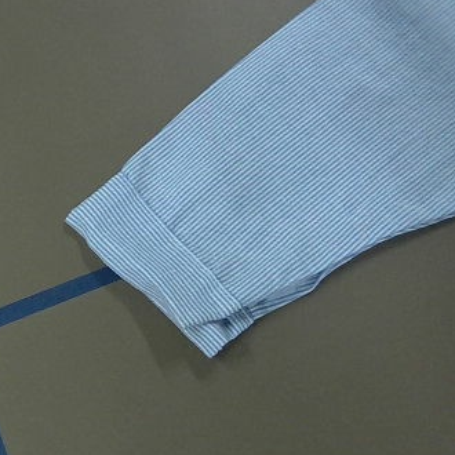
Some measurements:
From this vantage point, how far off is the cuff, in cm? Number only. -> 36.4
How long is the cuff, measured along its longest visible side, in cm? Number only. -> 11.1
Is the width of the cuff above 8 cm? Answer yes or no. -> no
